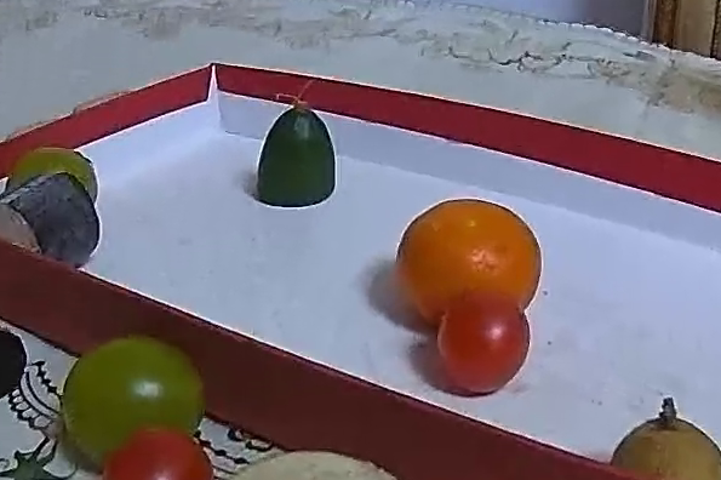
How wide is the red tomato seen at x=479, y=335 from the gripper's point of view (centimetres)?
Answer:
Something like 2.5 cm.
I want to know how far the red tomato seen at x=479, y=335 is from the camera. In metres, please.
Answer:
0.241 m.
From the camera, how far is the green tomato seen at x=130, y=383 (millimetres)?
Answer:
The green tomato seen at x=130, y=383 sits about 212 mm away.
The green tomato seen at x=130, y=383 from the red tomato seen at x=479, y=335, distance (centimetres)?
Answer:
Just about 9.3 cm.
